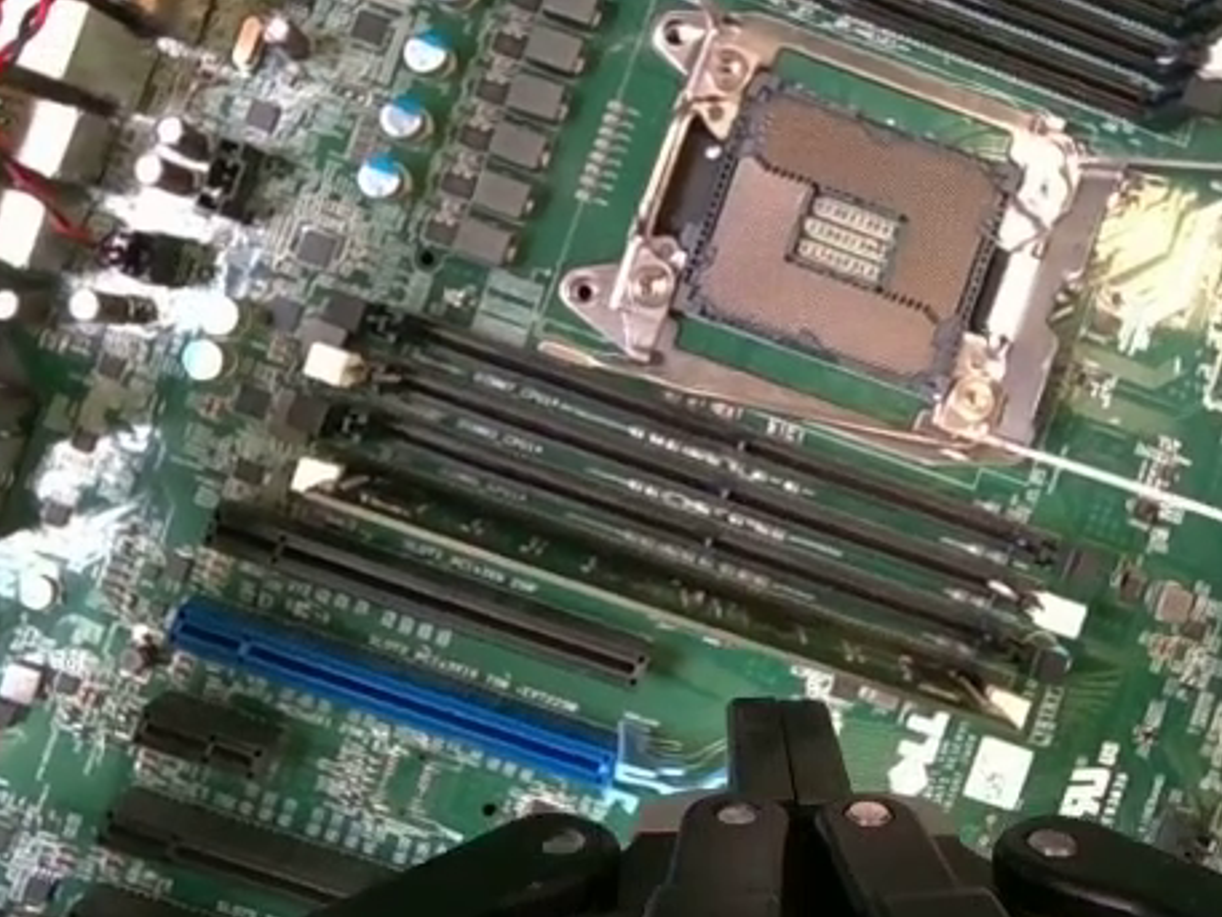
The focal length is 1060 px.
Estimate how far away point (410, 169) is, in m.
0.216
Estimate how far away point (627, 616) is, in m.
0.217
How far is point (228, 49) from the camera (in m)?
0.214
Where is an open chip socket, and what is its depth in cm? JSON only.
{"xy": [838, 233], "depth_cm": 21.9}
